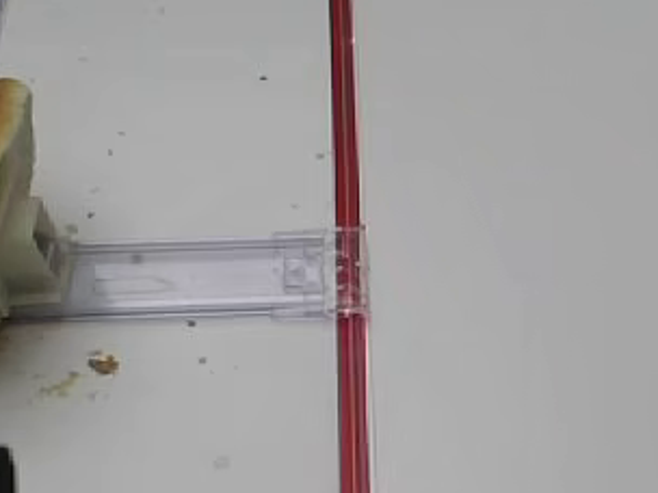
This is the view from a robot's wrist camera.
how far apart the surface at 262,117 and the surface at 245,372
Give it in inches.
About 4.3 inches.
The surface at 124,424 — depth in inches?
It's roughly 13.0 inches from the lens.
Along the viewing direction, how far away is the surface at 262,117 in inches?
15.9 inches, roughly.
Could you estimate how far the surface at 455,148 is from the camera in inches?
About 15.5 inches.
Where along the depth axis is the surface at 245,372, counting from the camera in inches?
Depth: 13.4 inches.
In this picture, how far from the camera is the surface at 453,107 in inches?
It's about 16.0 inches away.
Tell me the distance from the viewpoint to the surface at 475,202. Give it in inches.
Maybe 14.8 inches.
